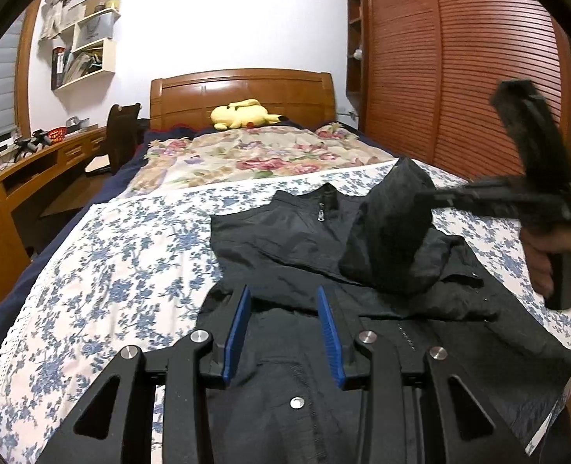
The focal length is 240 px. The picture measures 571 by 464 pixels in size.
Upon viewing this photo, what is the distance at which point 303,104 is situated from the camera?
169.4 cm

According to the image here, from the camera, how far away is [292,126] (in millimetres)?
1571

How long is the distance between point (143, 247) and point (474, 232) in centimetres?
79.4

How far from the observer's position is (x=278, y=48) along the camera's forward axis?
149.6cm

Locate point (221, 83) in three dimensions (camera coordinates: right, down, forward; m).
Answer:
(-0.470, -1.103, 1.497)

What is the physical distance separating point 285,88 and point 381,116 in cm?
75.8

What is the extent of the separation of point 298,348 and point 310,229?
27.4 cm

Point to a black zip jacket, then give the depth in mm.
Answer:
(290, 237), 420 mm

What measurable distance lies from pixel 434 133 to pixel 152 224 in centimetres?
128.9

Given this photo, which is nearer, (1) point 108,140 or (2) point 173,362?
(2) point 173,362

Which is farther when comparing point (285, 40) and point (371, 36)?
point (285, 40)

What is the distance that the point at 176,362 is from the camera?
0.062 m

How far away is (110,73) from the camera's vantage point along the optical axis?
3.923ft

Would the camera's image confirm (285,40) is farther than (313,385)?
Yes

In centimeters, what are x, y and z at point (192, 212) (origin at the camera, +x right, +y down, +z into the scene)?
(-22.9, -4.8, 56.3)

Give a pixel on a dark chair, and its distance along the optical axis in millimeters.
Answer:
(123, 135), 1006 millimeters

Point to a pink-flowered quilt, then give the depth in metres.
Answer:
(251, 155), 1.127 metres

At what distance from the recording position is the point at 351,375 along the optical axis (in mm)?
64

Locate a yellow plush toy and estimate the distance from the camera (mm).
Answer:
(244, 114), 1484 mm

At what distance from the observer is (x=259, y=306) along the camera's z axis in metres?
0.305

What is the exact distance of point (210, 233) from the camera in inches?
18.37

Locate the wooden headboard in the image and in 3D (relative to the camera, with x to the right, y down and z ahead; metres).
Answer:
(244, 89), at (-0.307, -1.067, 1.551)
